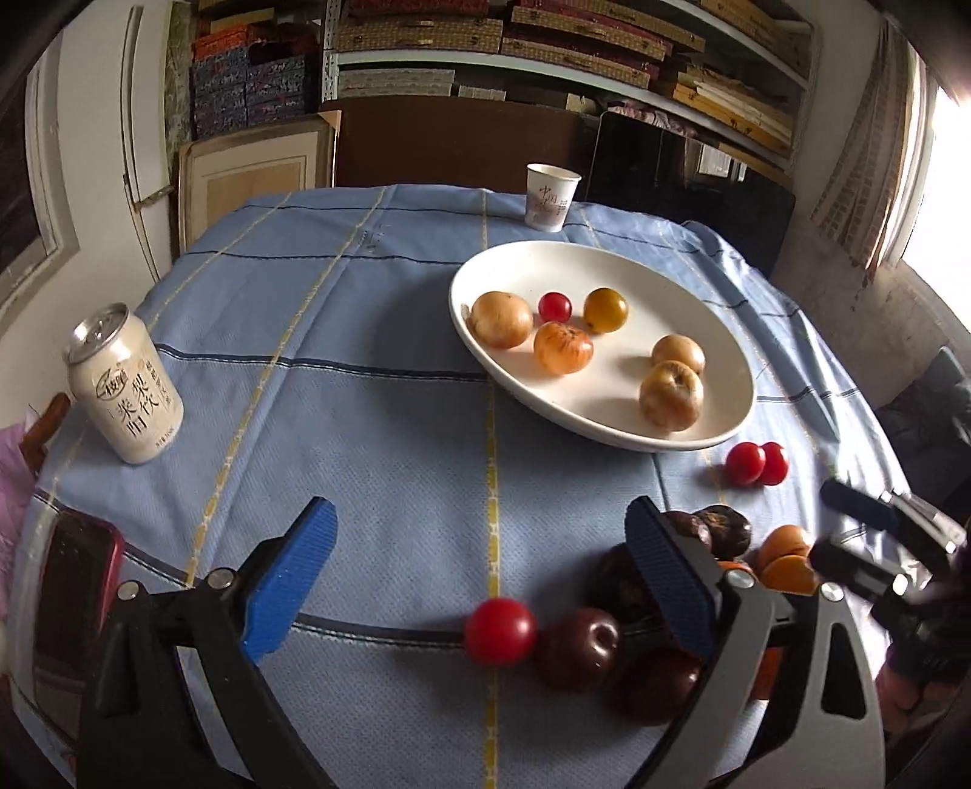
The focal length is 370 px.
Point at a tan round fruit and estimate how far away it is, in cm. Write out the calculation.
Pixel: (500, 318)
Edge pixels: (494, 348), (507, 292)
Apparent size = sqrt((507 - 494)**2 + (348 - 292)**2) = 57 px
Physical size ~ 4.0 cm
Depth = focal length * physical size / apparent size = 370 * 4.0 / 57 = 26.0 cm
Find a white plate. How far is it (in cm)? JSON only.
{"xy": [728, 388], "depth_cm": 25.4}
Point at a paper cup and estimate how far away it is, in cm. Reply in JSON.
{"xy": [551, 196], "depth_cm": 42.1}
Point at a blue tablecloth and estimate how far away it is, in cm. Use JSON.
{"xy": [376, 388], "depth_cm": 23.6}
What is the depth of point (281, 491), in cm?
17.8
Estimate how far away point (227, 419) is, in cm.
20.2
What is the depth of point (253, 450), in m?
0.192
